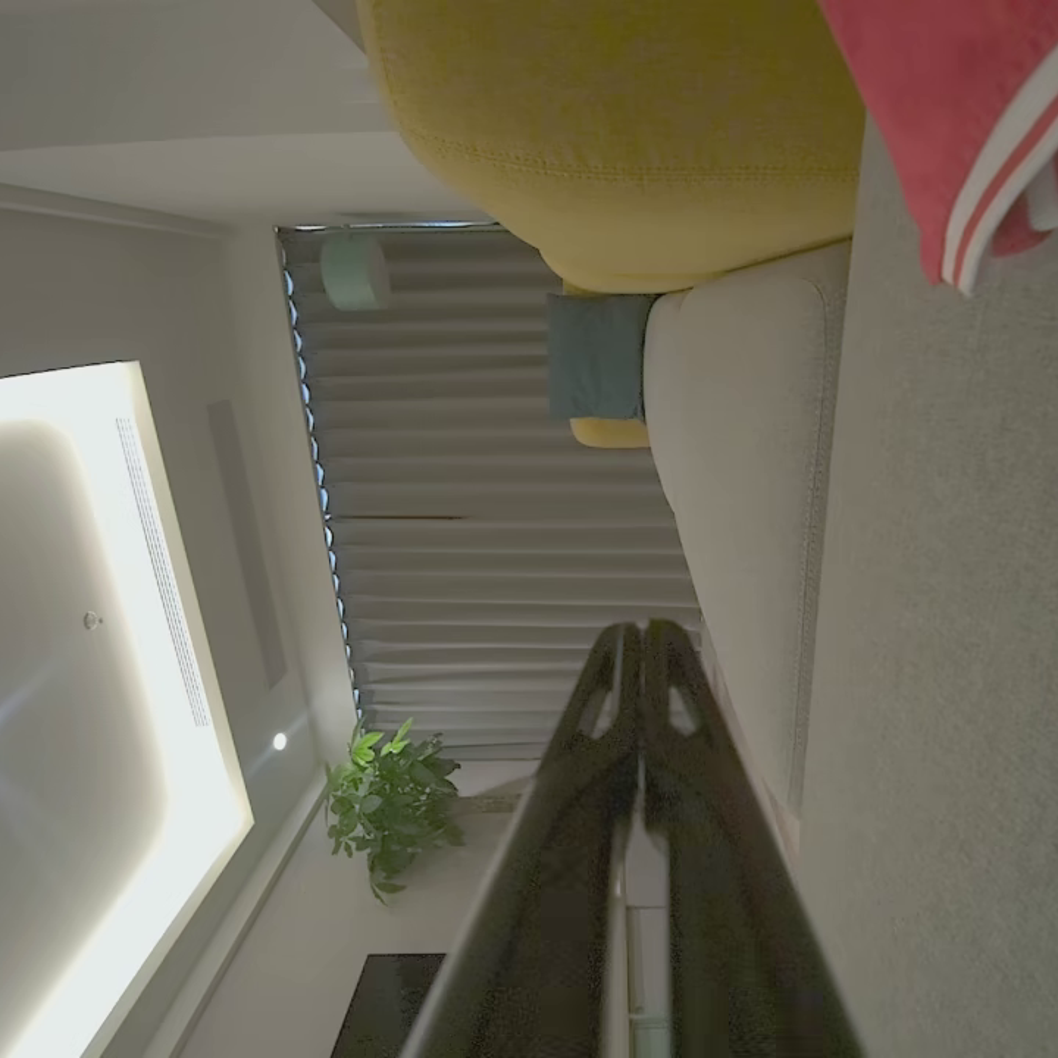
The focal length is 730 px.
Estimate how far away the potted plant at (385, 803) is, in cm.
362.4
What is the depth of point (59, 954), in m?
2.517
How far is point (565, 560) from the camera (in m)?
4.004
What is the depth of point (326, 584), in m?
4.011
